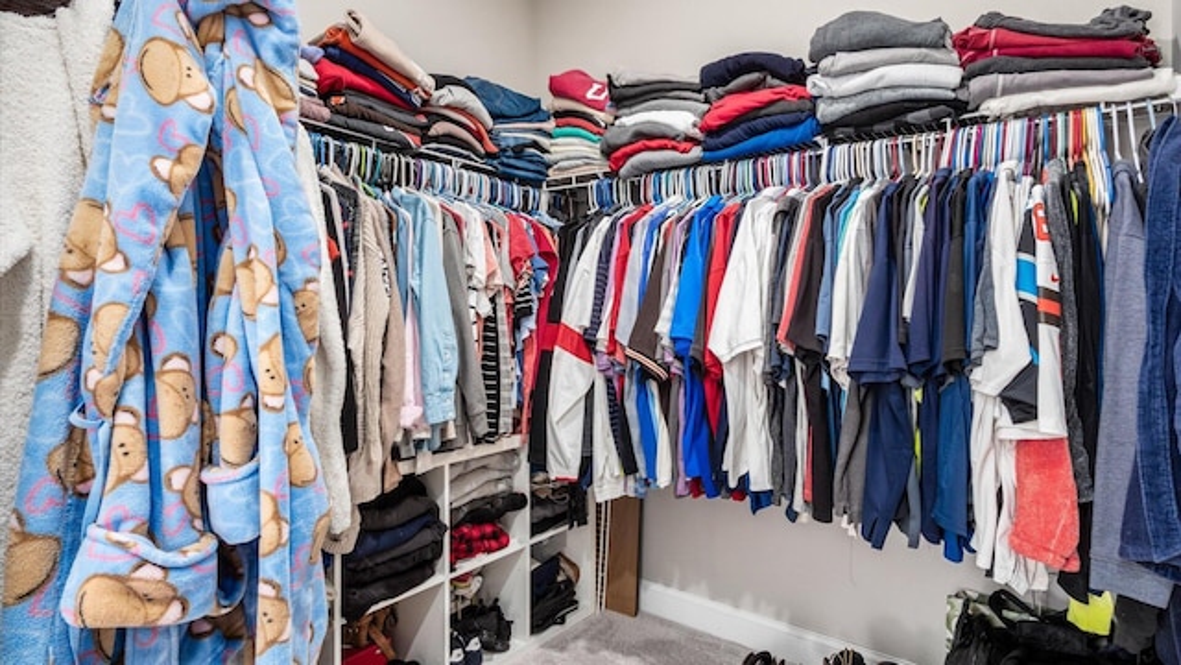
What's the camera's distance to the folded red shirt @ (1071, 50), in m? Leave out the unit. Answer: 1.494
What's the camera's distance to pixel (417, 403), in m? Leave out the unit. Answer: 1.648
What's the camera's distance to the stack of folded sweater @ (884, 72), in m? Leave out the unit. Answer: 1.643
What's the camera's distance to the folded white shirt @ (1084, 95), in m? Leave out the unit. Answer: 1.478
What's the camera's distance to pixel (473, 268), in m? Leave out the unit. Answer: 1.785
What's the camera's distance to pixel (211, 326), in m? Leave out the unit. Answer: 0.924
